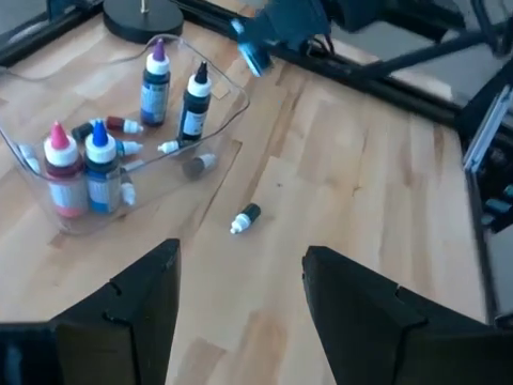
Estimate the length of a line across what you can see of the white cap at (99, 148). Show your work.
True size ≈ 2.7 cm
Opposite edges: (86, 148), (115, 148)
Size in pixels = 115 − 86 = 29 px
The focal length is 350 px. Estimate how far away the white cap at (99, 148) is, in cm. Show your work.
Depth = focal length × true size / size in pixels = 350 × 2.7 / 29 = 32.6 cm
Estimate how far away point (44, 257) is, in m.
0.349
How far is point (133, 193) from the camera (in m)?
0.411
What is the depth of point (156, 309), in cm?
7.2
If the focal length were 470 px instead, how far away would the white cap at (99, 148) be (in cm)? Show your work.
Depth = focal length × true size / size in pixels = 470 × 2.7 / 29 = 43.8 cm
